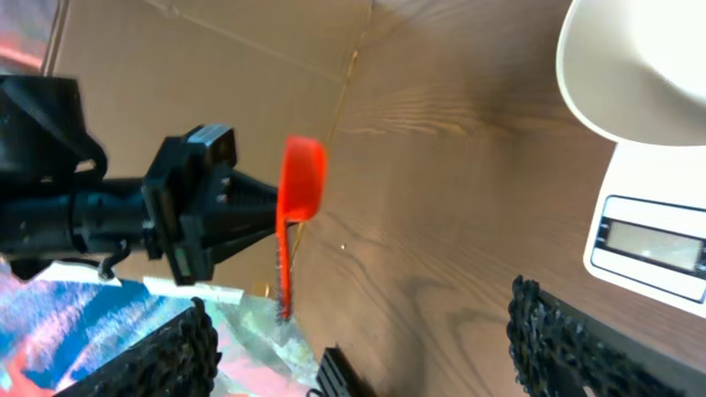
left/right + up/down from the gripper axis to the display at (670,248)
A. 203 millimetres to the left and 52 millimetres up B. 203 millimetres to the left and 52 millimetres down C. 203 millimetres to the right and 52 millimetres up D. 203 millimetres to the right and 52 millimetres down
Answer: D
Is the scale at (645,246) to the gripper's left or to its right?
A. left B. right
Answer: B
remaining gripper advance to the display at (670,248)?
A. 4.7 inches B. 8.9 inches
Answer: A
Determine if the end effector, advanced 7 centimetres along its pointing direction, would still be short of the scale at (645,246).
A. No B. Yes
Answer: B
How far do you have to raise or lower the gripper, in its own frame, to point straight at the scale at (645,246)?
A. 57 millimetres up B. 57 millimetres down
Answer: B
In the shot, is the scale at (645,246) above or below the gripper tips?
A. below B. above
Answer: B
